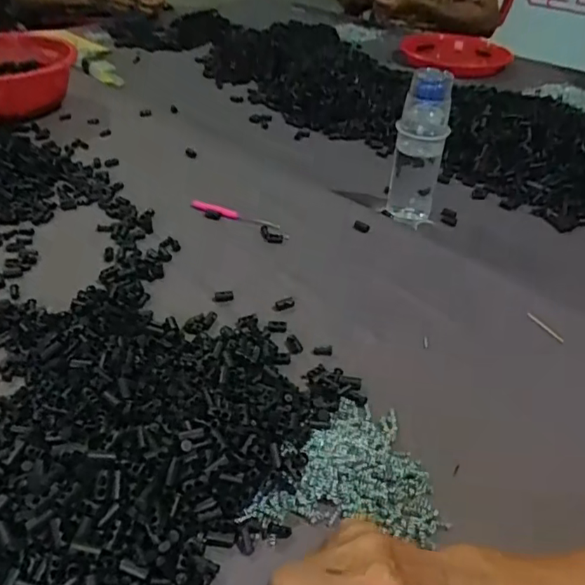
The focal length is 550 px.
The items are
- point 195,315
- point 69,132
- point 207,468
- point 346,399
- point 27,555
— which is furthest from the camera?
point 69,132

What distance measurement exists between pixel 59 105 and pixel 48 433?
2.221ft

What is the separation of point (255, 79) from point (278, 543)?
933mm

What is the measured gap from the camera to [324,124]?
0.954 metres

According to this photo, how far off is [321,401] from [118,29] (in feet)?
3.629

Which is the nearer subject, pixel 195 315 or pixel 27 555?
pixel 27 555

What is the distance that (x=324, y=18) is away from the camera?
4.447 feet

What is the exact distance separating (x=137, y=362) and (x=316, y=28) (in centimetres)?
113.1

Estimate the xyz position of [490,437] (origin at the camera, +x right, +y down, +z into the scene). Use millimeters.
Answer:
(231, 169, 647)

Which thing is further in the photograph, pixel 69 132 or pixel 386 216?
pixel 69 132

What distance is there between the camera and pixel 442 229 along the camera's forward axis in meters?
0.720

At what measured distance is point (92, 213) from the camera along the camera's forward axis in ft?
2.205

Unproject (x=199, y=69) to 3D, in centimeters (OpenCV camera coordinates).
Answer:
(-18.8, -45.3, 112.4)

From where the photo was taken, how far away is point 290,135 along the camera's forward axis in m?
0.950

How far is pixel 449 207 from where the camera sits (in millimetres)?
761

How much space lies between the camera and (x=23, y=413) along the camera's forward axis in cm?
42.2

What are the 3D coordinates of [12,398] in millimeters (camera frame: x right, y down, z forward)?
(-219, 83, 433)

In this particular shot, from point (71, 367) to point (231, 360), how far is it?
128mm

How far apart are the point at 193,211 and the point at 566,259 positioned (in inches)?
18.16

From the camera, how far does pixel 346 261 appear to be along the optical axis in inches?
24.15

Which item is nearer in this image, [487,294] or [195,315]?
[195,315]

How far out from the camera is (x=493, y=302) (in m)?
0.605

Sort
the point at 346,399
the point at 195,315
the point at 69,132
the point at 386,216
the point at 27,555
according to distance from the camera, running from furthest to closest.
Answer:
1. the point at 69,132
2. the point at 386,216
3. the point at 195,315
4. the point at 346,399
5. the point at 27,555
